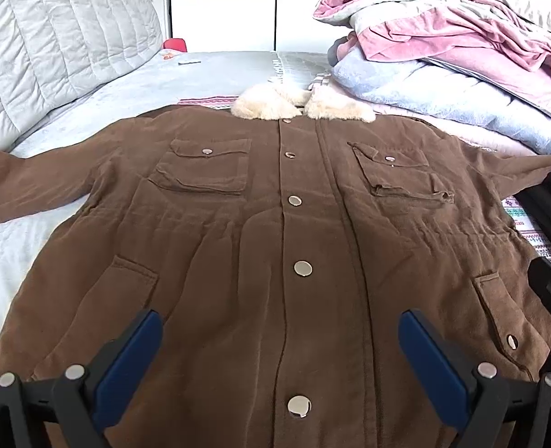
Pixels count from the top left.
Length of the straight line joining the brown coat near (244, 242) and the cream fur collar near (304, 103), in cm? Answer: About 33 cm, straight-line.
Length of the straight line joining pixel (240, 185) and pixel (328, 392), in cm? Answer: About 22 cm, straight-line.
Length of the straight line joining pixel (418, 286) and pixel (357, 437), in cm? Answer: About 12 cm, straight-line.
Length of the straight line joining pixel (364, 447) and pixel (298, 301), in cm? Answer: About 11 cm, straight-line.
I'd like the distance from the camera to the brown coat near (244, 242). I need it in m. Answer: Looks like 0.23 m.
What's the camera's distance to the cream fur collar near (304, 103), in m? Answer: About 0.46 m.
